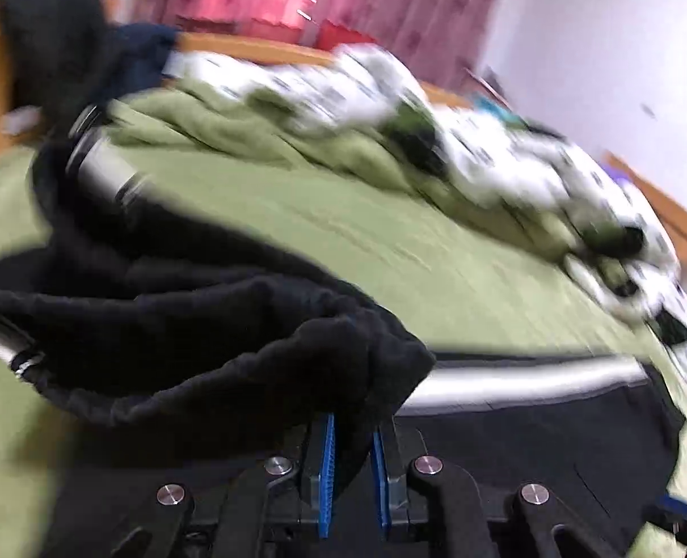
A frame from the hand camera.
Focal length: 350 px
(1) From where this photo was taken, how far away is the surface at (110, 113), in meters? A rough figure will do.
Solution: From the viewpoint of this photo, the surface at (110, 113) is 0.63 m away.
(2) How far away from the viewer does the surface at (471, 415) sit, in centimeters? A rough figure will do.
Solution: The surface at (471, 415) sits 29 cm from the camera.
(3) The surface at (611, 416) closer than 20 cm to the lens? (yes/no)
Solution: No
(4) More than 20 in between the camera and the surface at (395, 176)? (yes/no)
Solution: Yes
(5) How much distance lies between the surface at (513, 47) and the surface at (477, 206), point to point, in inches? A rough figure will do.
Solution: The distance from the surface at (513, 47) to the surface at (477, 206) is 86 in.
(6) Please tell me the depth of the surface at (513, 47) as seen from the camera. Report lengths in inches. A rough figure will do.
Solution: The depth of the surface at (513, 47) is 76 in.
